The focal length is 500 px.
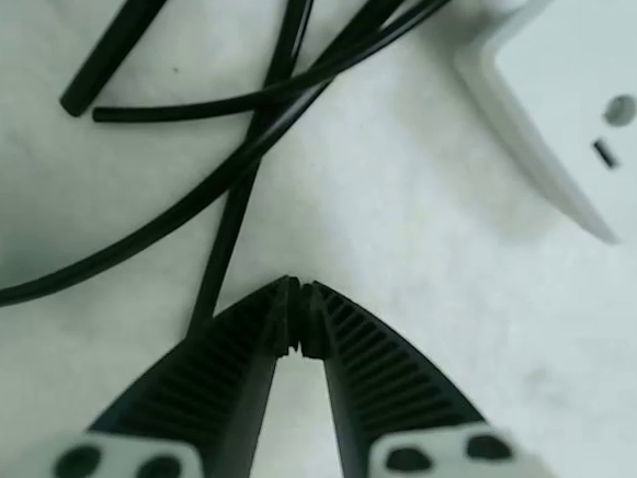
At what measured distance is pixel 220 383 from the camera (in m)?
0.091

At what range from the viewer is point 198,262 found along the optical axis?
129 mm

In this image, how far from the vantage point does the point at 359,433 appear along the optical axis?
0.263 ft

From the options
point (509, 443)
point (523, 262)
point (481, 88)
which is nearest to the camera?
point (509, 443)

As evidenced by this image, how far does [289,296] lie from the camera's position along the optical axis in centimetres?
12.1

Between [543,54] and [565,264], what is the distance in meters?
0.062

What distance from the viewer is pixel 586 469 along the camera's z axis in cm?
15.4

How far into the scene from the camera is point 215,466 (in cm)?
7.4

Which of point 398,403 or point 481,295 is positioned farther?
point 481,295

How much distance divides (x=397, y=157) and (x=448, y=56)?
0.025 meters

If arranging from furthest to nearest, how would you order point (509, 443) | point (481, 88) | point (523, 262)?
point (523, 262), point (481, 88), point (509, 443)

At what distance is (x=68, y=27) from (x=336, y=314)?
3.42 inches

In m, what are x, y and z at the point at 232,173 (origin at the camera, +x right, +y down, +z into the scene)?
(-0.020, -0.015, 0.115)

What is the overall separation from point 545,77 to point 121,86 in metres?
0.089

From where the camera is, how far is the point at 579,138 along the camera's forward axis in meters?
0.094

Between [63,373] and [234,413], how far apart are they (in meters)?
0.081

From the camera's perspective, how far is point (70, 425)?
0.147 meters

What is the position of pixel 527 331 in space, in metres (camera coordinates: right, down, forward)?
(0.057, 0.025, 0.137)

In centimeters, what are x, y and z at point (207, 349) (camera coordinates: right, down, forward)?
(-2.2, 2.2, 9.9)

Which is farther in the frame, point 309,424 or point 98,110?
point 309,424

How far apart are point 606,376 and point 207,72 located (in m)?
0.134

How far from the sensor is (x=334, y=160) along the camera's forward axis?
120 mm
